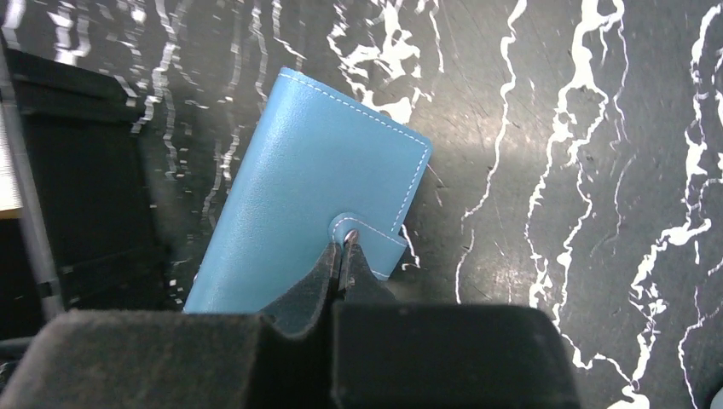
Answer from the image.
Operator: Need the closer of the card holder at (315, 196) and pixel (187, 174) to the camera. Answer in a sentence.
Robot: The card holder at (315, 196) is in front.
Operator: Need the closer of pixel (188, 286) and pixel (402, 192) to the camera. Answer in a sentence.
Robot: Pixel (402, 192) is in front.
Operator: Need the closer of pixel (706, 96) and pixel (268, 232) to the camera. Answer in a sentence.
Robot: Pixel (268, 232) is in front.
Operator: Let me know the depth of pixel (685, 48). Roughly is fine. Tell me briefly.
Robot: Estimated at 7 in.
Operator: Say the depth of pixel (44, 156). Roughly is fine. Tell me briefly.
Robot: Maybe 7 in.
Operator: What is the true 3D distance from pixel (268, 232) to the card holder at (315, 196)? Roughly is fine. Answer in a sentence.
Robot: I get 1 in.
